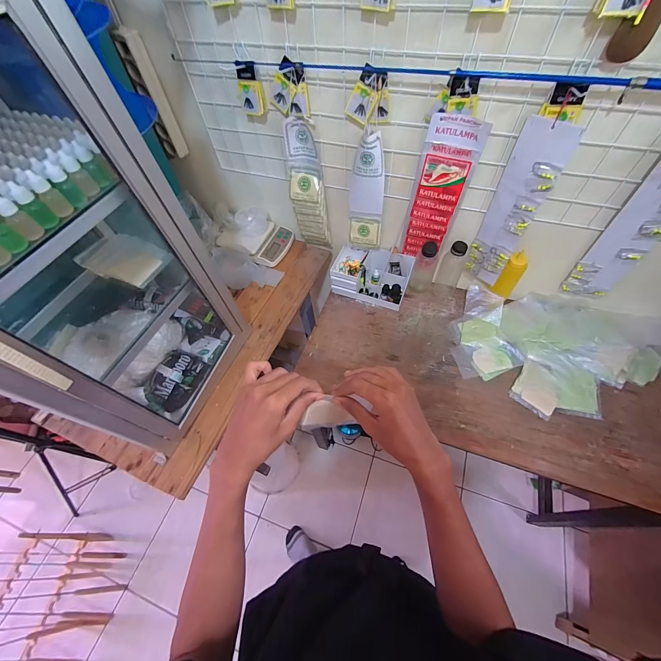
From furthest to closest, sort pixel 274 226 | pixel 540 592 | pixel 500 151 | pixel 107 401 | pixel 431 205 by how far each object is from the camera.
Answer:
1. pixel 540 592
2. pixel 274 226
3. pixel 431 205
4. pixel 500 151
5. pixel 107 401

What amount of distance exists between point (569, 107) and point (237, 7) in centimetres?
63.3

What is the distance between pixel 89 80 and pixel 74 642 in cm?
173.8

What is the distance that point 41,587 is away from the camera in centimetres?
126.9

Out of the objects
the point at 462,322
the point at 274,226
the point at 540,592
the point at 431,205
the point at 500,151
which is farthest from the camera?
the point at 540,592

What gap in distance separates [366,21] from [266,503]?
1.569 m

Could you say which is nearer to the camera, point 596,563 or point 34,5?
point 34,5

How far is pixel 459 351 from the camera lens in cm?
87.3

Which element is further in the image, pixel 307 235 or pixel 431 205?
pixel 307 235

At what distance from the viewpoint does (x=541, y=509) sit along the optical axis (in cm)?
116.1

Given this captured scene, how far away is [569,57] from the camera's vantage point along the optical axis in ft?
1.625

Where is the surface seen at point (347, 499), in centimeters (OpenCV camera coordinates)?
(7.3, 74.5, 135.5)

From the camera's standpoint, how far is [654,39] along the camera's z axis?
45.2 cm

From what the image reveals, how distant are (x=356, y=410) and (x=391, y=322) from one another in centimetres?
58.1

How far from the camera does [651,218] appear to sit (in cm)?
62.0

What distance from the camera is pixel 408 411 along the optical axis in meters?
0.366

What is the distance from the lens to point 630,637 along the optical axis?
818mm

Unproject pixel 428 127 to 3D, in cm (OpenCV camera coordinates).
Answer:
(20.1, -41.7, 63.0)

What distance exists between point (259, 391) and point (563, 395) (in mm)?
802

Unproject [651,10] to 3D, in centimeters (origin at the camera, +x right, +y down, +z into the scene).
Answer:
(43.8, -43.7, 42.0)

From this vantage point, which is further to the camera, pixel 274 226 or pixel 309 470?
pixel 309 470

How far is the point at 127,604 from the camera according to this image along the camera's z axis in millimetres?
1202

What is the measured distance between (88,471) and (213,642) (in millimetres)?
1654
